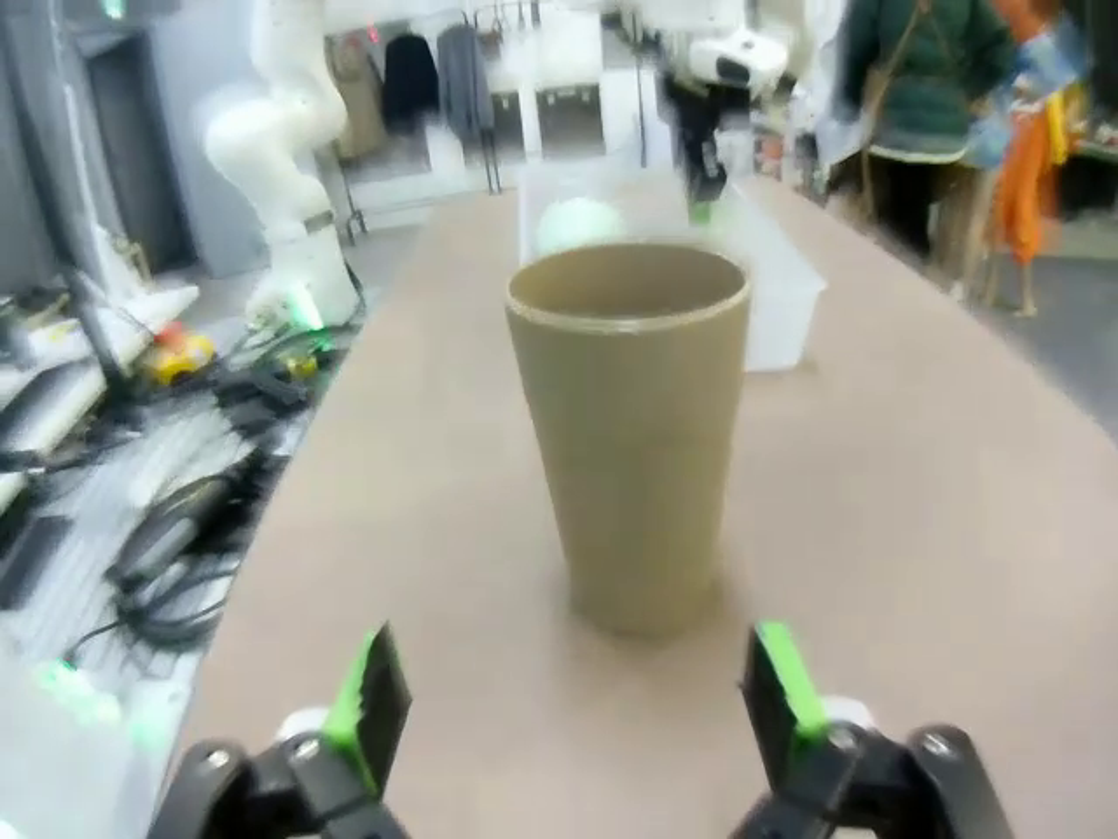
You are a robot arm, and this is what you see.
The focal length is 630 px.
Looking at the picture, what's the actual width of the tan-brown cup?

7.1 cm

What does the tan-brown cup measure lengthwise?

17.0 cm

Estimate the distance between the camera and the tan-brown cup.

18.2 cm

